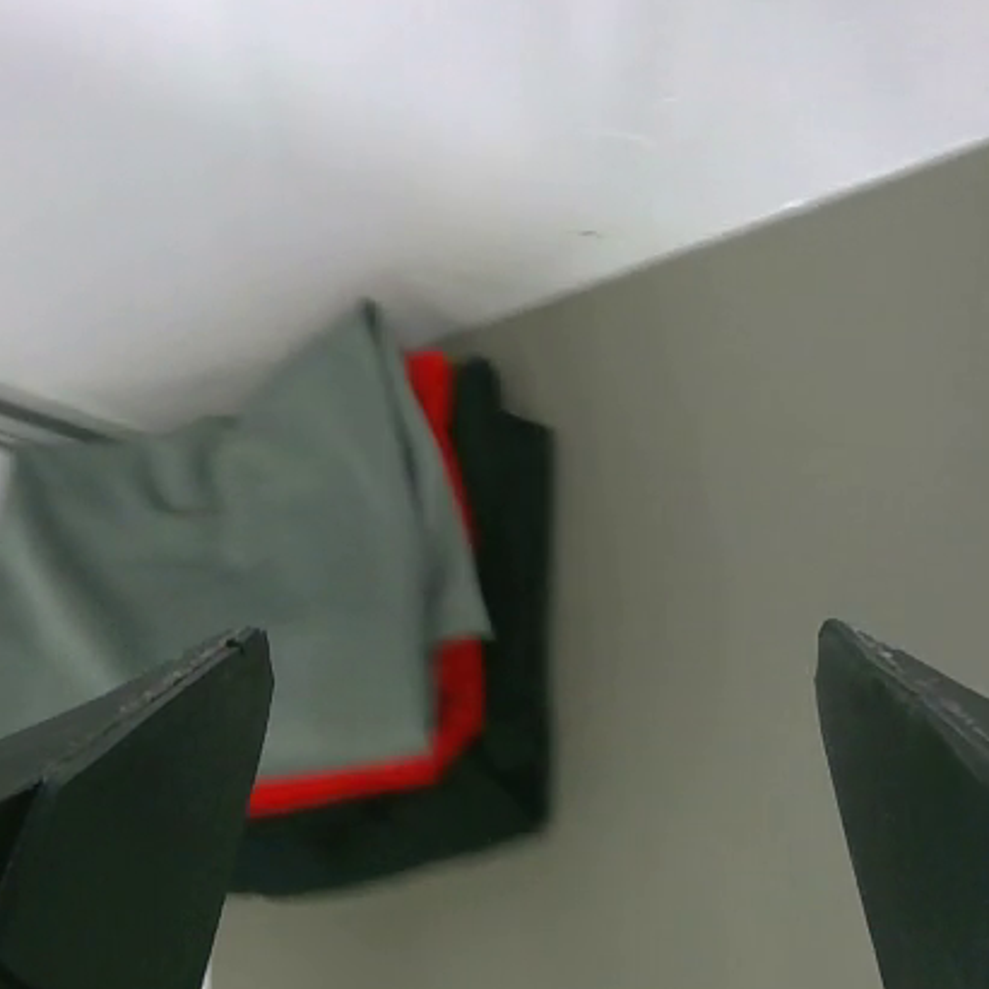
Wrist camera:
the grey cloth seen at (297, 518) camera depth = 42.2 centimeters
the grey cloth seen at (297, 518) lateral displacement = 10.8 centimeters to the left
